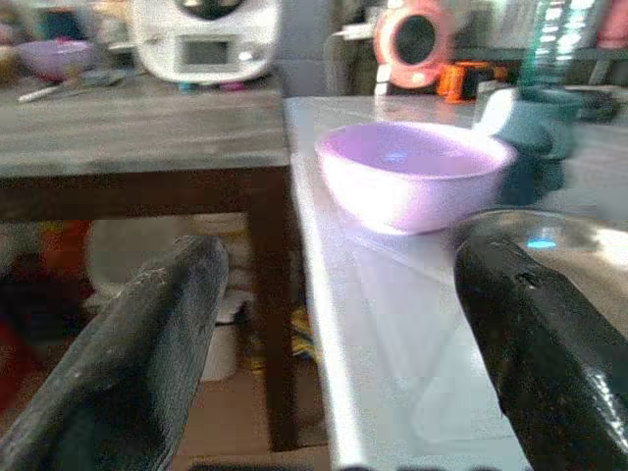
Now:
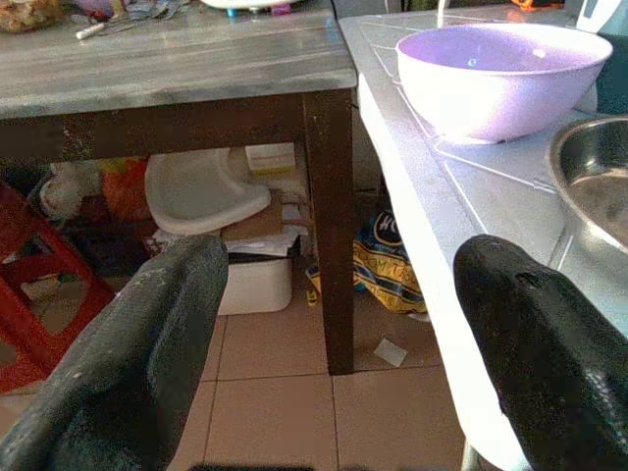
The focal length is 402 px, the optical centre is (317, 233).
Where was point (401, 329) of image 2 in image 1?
hidden
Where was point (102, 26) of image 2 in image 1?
[51, 90]
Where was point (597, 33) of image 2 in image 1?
[492, 137]
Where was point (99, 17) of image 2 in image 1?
[51, 81]
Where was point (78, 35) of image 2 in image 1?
[22, 98]
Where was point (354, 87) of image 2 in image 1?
[289, 166]
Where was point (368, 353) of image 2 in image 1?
[310, 427]
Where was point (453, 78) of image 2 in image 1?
[361, 173]
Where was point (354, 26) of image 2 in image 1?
[299, 107]
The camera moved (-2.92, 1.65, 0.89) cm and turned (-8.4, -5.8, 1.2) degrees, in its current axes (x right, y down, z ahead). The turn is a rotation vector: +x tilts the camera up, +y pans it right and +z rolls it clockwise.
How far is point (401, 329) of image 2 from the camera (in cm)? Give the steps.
Same point in image 1: hidden, so can't triangulate
Estimated depth ≈ 101.6 cm
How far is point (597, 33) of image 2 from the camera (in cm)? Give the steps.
Same point in image 1: (492, 137)
Lens distortion: small
Without the rotation = (492, 137) rotated by (8.4, 5.8, -1.2) degrees = (550, 60)
Shift in x = 550 − 597 = -47 px
Pixels from centre = 550 − 317 = 233 px
Depth = (focal length × move right − pixels from centre × move ahead) ÷ shift = (402 × (-2.92) − 233 × 0.89) ÷ (-47) = (-1173.84 − 207.37) ÷ (-47) = -1381.21 ÷ (-47) = 29.4 cm
